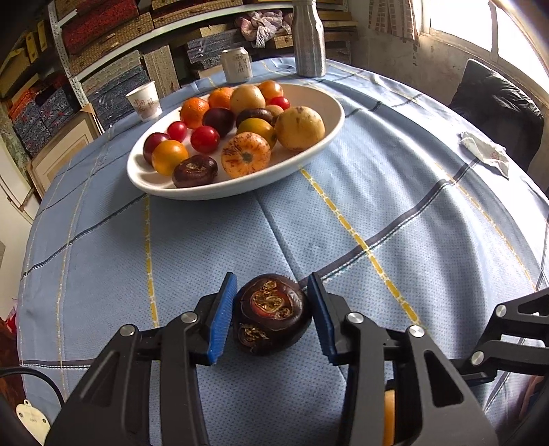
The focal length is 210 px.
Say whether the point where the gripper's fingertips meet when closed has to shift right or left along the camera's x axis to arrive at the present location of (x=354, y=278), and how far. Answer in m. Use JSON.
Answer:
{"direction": "right", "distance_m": 0.054}

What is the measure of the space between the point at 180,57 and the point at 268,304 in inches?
57.69

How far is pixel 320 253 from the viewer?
142 millimetres

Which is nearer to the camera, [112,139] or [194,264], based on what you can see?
[194,264]

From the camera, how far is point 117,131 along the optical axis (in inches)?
15.39

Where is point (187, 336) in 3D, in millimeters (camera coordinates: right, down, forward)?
(-31, 41, 66)

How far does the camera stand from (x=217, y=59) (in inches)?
37.19

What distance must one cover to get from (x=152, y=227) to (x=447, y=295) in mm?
248

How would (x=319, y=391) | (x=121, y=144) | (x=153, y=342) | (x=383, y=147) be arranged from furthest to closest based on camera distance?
(x=121, y=144) → (x=383, y=147) → (x=319, y=391) → (x=153, y=342)

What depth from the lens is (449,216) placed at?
0.13m

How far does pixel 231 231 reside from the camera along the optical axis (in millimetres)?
162

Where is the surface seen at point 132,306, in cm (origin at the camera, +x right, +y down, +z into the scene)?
(-11.0, 6.4, 13.2)

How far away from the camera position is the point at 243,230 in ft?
0.53

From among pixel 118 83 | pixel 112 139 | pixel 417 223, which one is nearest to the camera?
pixel 417 223

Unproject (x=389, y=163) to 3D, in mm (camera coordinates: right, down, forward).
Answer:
(121, -64, 186)

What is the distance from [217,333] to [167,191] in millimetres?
113

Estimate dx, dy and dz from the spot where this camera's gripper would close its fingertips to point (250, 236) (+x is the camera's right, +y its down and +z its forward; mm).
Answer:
(-15, -27, 26)

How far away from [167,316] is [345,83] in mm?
479

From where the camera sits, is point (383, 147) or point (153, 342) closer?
point (153, 342)

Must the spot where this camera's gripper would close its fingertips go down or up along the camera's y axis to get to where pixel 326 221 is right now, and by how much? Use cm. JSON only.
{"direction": "up", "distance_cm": 3.8}

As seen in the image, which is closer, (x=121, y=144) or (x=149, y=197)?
(x=149, y=197)

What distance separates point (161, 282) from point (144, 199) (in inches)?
4.39

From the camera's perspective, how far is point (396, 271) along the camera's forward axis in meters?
0.12

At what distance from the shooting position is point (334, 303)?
0.294 ft

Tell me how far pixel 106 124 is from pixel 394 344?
1.50 metres

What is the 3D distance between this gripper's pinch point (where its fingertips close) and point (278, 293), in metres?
0.03

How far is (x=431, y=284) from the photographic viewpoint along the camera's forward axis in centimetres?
11.0
